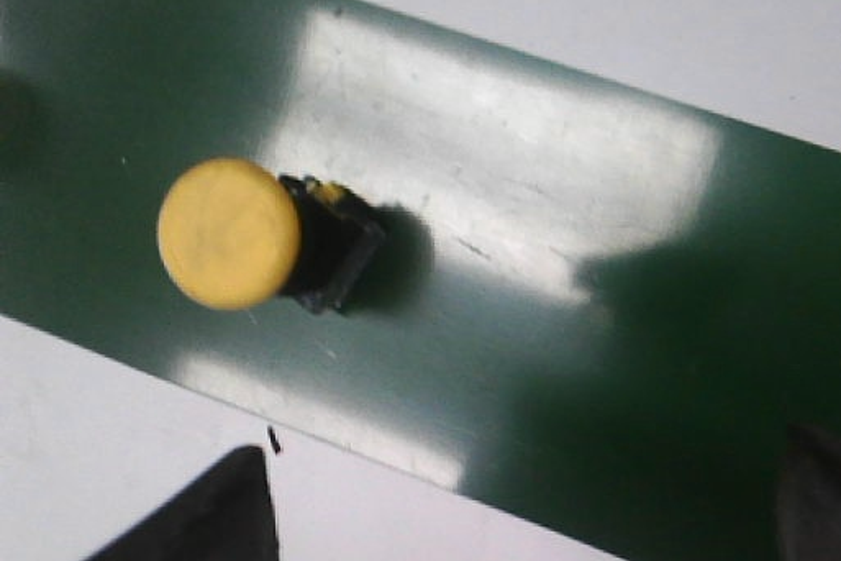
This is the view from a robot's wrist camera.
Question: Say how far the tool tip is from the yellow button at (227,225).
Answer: 126 mm

